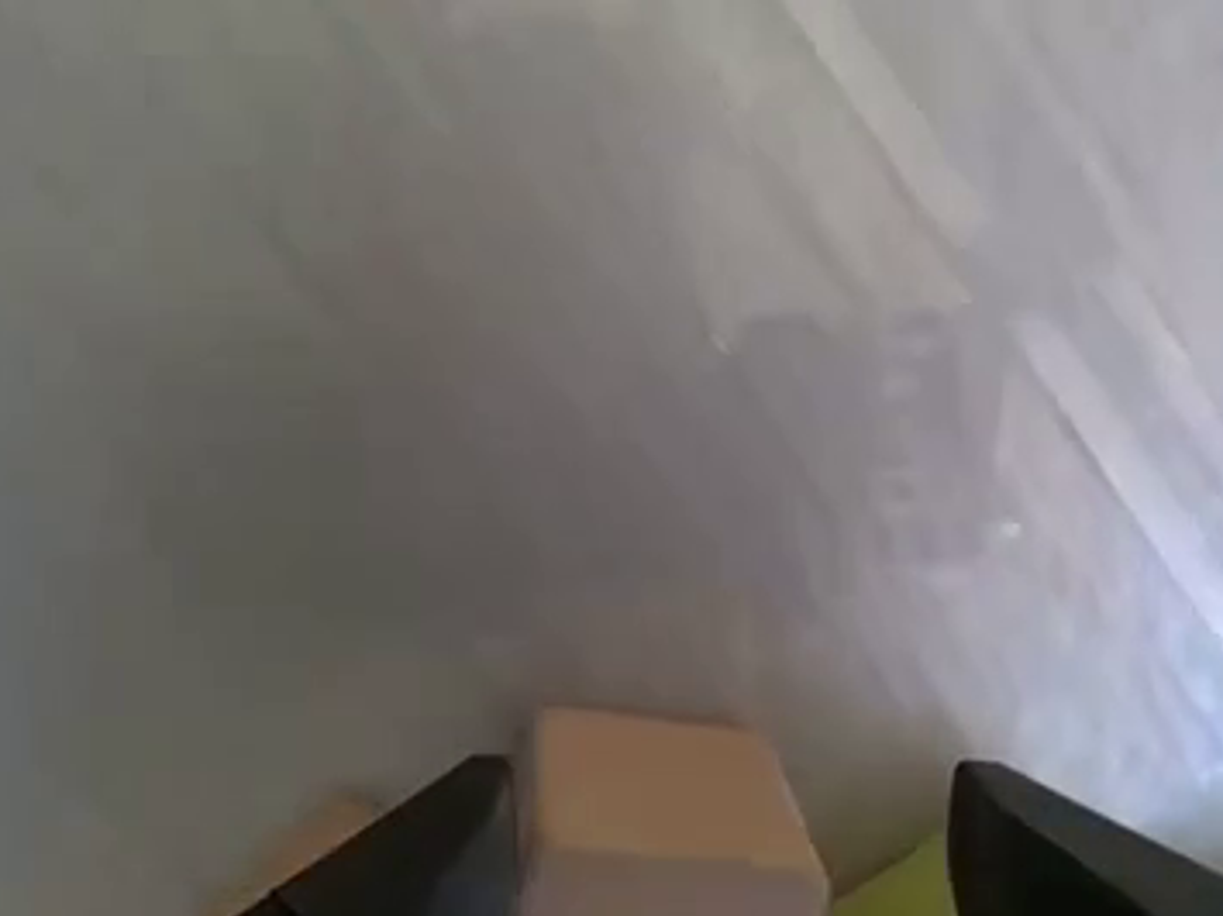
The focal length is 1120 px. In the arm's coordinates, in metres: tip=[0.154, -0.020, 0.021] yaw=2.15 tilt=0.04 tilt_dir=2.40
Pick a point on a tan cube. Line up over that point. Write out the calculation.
Tan cube: pixel (649, 903)
Where the gripper would land: (709, 681)
Offset right in the picture ≈ -0.010 m
Offset up in the picture ≈ -0.009 m
Picture right, in the arm's axes = (cos(yaw), sin(yaw)) = (cos(2.15), sin(2.15)) = (-0.547, 0.837)
Picture up, in the arm's axes = (-sin(yaw), cos(yaw)) = (-0.837, -0.547)
Move = offset right × picture right + offset up × picture up = -0.010 × (-0.547, 0.837) + (-0.009) × (-0.837, -0.547) = (0.013, -0.003) m
New position = tip + move = (0.154, -0.020) + (0.013, -0.003) = (0.167, -0.023) m
Length of the move = √(0.013² + (-0.003)²) = 0.013 m
Lined up to begin with (within 0.02 m)? 0.013 < 0.02, so yes
